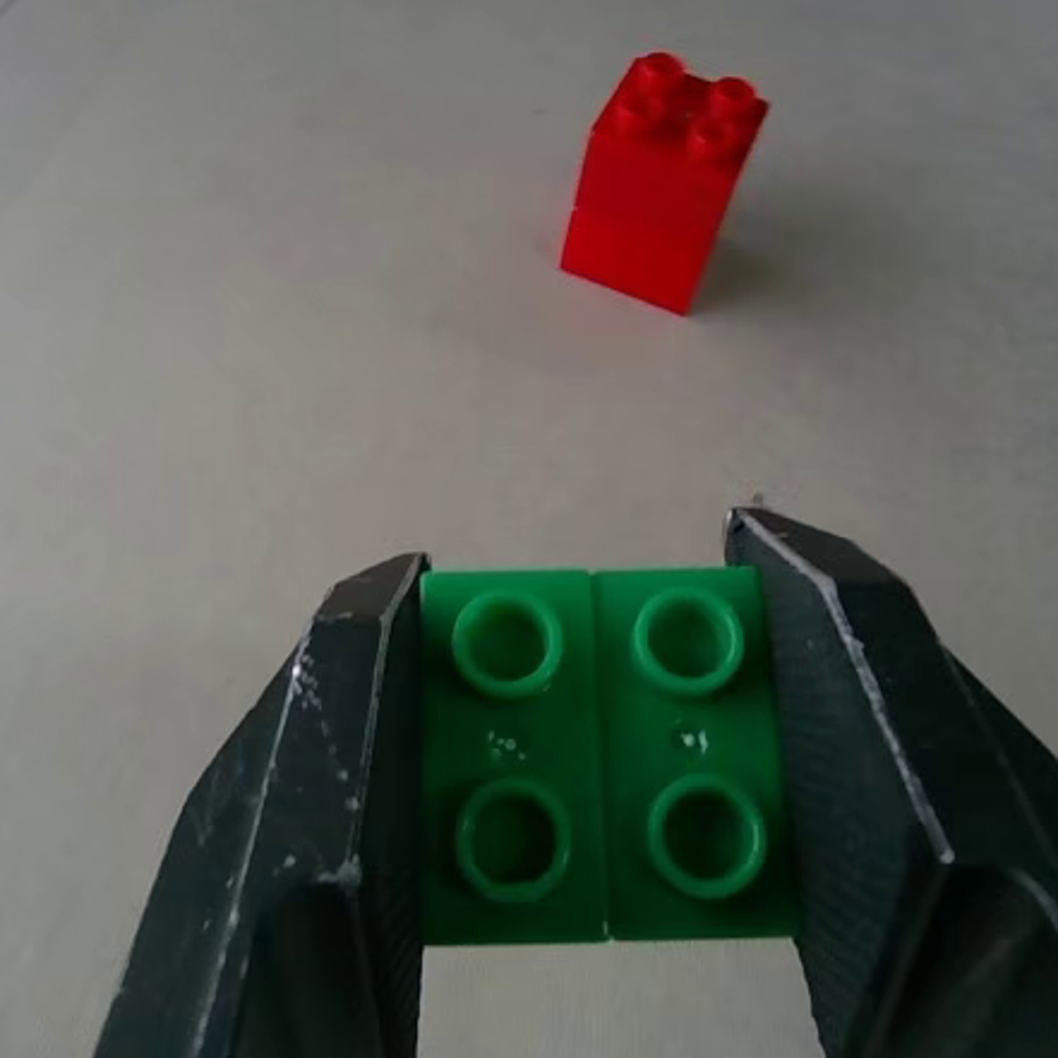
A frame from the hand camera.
So how long's the red cube at [663, 190]?
46 mm
Compared to 46 mm, is the red cube at [663, 190] wider?
no
Could you estimate how far the red cube at [663, 190] is from the camera?
190 mm
